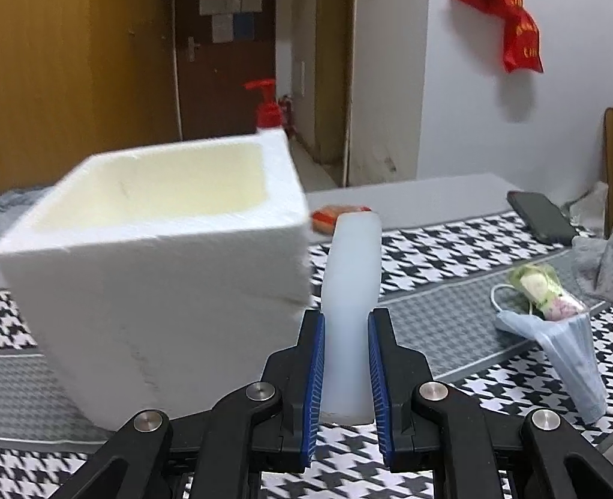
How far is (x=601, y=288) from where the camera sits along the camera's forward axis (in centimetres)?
15.7

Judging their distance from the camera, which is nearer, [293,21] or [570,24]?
[570,24]

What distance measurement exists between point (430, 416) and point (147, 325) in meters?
0.153

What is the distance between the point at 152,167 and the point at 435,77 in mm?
1318

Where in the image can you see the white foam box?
(162,263)

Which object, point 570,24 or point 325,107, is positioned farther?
point 325,107

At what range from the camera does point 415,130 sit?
1.427 m

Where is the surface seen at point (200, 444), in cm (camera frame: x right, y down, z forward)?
(-2.4, 4.2, 6.9)

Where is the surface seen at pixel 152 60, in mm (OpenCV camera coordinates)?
(-1125, -1291, 2198)

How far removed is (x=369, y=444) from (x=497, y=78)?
160.4cm

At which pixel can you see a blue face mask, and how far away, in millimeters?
(564, 347), 219 millimeters

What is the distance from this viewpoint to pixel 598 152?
1685 millimetres

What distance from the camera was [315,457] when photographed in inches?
8.81

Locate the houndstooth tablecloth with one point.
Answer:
[432, 251]

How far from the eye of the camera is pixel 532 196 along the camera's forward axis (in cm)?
54.8

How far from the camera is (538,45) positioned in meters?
1.178

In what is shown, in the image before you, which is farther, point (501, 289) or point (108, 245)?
point (501, 289)

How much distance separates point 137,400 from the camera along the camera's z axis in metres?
0.209

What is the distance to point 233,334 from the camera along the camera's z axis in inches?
7.49

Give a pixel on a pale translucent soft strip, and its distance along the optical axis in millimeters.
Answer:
(352, 281), 135 millimeters

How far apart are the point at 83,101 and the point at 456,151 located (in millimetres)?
1549

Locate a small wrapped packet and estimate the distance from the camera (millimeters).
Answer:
(543, 290), 311 millimeters
